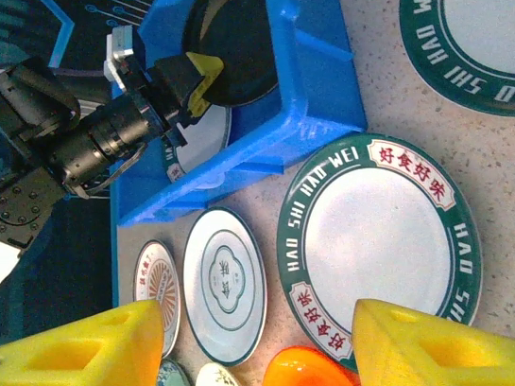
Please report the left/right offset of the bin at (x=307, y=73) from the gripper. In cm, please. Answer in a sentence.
Relative to the jaws, the side-to-side position of the bin at (x=307, y=73) is 4 cm right.
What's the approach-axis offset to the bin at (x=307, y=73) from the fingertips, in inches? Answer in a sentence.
Along the tool axis, the bin at (x=307, y=73) sits beyond the tool tip by 8 in.
